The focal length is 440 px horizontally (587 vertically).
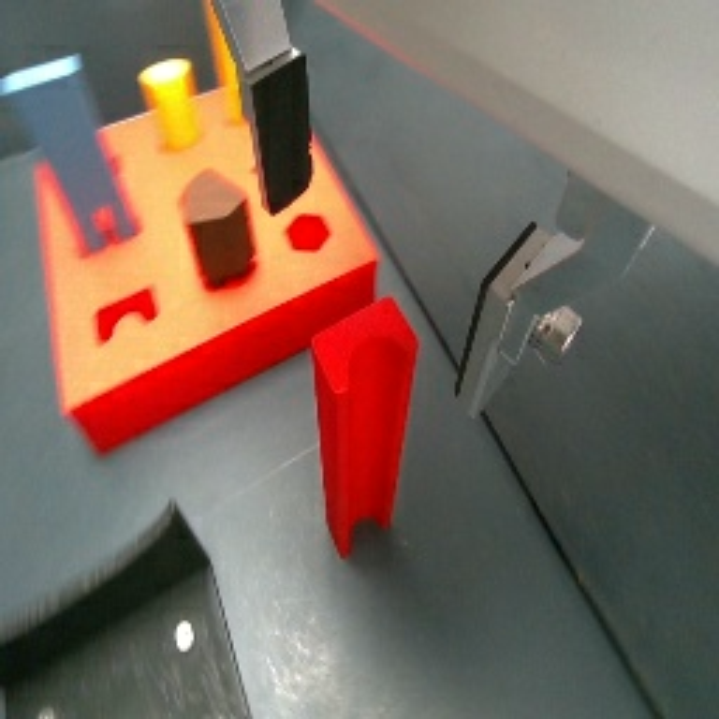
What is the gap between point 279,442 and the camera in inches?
12.65

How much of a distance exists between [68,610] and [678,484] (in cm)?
33.3

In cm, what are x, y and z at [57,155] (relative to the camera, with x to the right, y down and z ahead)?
(-19.4, -10.1, 28.7)

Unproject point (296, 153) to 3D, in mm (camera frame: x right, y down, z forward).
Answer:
(-18, -50, 142)

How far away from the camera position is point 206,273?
308mm

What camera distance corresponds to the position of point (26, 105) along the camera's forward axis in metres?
0.26

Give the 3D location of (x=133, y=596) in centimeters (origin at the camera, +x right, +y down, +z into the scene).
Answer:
(-12.5, 10.2, 24.9)

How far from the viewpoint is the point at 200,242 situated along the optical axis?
29.0 cm

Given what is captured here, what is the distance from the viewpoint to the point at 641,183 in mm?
63

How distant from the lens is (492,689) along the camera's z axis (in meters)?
0.25

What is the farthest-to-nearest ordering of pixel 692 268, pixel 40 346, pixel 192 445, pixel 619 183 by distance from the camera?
pixel 40 346 > pixel 192 445 > pixel 692 268 > pixel 619 183

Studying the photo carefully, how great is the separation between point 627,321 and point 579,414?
51 millimetres

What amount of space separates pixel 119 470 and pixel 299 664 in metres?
0.16

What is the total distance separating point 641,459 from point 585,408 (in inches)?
1.47

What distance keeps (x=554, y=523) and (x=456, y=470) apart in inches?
2.66

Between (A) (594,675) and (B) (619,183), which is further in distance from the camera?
(A) (594,675)

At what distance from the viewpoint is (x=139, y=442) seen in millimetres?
321

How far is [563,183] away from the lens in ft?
0.98

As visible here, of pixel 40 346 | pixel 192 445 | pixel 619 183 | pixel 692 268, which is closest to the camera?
pixel 619 183

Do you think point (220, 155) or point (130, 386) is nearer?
point (130, 386)

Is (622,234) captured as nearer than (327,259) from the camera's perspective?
Yes

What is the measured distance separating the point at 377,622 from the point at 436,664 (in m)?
0.04

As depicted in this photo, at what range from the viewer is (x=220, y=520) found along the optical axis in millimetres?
295
